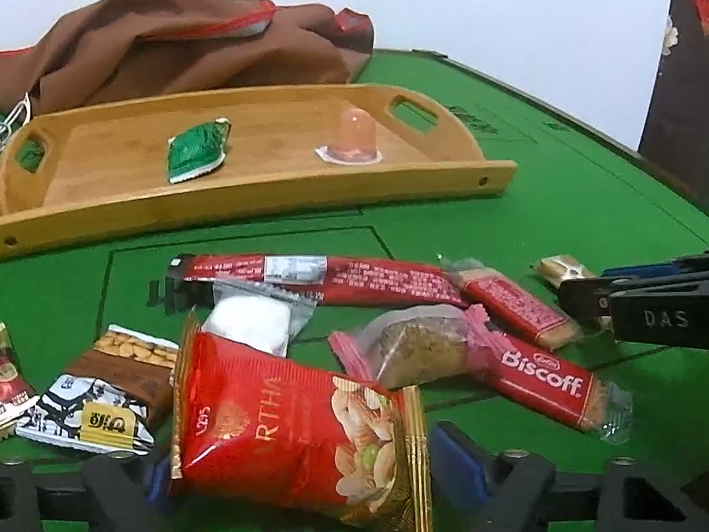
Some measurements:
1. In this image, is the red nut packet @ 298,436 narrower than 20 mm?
No.
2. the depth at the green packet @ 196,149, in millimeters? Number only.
320
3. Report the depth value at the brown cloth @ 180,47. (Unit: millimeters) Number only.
445
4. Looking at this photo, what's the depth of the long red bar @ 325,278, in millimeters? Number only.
230
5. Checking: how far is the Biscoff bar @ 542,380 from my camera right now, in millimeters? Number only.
190
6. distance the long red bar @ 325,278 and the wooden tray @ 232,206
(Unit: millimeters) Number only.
93
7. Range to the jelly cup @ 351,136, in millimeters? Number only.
351
